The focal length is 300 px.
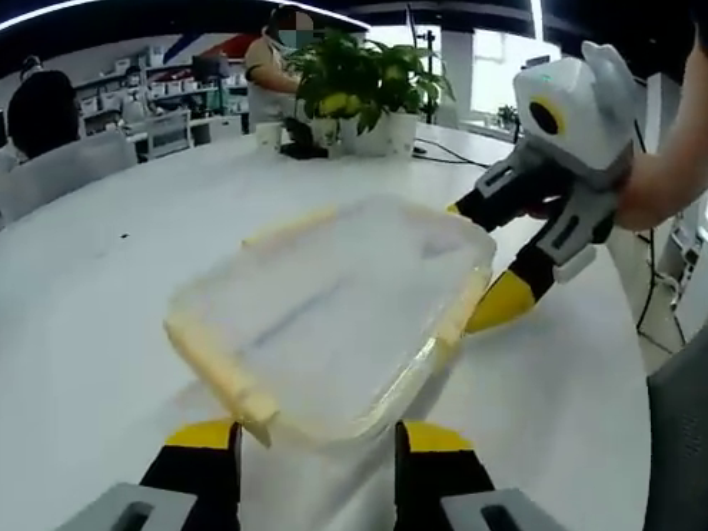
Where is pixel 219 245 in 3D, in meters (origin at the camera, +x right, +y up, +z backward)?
(-0.142, 0.023, -0.300)

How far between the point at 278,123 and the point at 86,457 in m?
0.745

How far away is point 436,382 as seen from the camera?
171mm

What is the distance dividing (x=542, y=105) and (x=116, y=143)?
111.0 cm

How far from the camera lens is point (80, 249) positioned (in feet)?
0.943

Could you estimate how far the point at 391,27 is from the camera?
15.731 feet

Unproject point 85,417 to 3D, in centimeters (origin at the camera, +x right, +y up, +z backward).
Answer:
(-16.6, -9.4, -11.4)

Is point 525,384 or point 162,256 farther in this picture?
point 162,256

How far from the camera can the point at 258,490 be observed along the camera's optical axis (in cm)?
10.8

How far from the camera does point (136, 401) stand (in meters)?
0.135

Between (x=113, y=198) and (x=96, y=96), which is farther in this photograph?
(x=96, y=96)

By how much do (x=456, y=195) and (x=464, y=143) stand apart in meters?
0.759

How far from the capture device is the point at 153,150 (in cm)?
226.8

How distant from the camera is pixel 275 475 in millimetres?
116

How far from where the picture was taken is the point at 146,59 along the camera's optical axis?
360.2cm

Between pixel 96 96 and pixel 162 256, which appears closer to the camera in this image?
pixel 162 256

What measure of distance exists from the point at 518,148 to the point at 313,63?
56.4 cm
